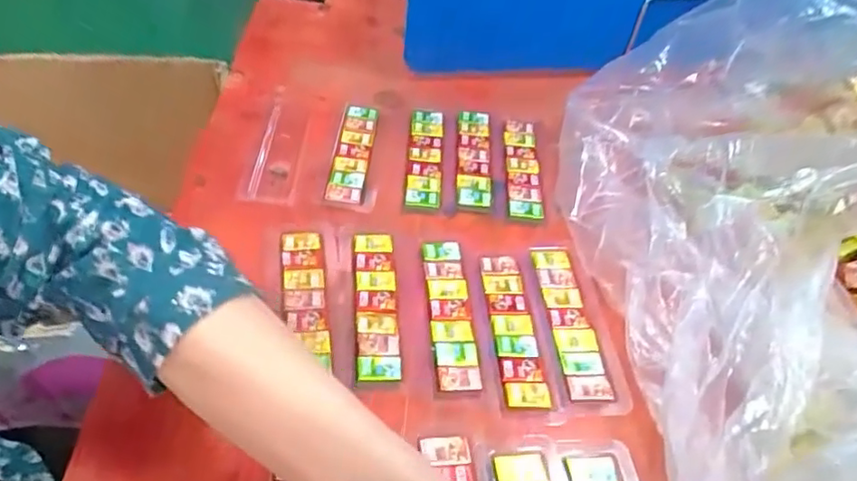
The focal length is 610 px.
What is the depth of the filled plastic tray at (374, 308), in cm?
38.9
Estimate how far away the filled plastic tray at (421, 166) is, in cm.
47.9
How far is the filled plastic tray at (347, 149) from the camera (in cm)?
47.7
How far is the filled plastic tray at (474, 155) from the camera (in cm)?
48.3
